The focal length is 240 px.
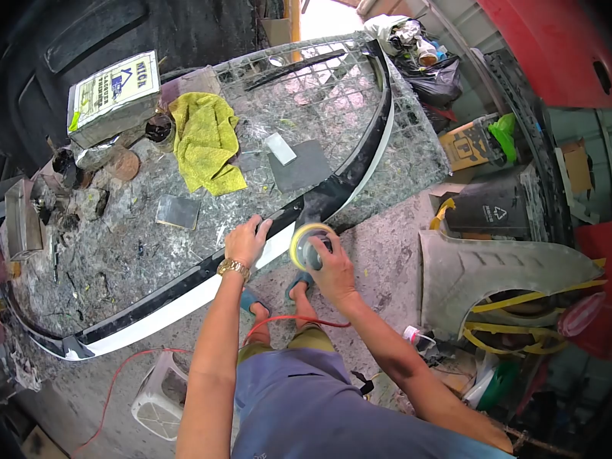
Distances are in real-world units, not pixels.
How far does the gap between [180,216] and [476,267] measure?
5.207ft

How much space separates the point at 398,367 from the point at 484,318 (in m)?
1.696

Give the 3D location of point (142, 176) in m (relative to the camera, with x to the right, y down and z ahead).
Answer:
(-0.436, -0.142, 0.502)

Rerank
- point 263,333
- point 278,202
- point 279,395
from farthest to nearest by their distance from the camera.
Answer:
point 263,333
point 278,202
point 279,395

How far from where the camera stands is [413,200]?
1.635m

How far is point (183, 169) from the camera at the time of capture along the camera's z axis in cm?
49.7

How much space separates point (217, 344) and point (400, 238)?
1.538 metres

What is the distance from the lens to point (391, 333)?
391mm

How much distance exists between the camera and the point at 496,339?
1399 mm

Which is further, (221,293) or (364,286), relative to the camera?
(364,286)

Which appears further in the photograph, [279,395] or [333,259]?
[333,259]

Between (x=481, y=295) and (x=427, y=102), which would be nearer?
(x=481, y=295)

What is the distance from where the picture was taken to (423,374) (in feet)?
1.051

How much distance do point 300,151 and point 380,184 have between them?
236 mm

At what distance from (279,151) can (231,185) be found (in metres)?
0.143

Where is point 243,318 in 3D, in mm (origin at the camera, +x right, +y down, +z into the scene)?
(-372, 523, 1287)

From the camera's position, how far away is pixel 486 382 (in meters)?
1.069

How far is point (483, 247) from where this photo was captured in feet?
3.917

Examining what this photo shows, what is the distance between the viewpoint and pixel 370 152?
1.891 feet

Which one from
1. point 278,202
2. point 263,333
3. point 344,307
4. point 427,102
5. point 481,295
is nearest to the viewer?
point 344,307

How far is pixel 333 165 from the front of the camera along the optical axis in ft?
1.975

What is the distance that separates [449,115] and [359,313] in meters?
1.773

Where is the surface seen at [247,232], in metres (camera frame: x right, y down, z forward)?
(-0.119, 0.005, 0.469)
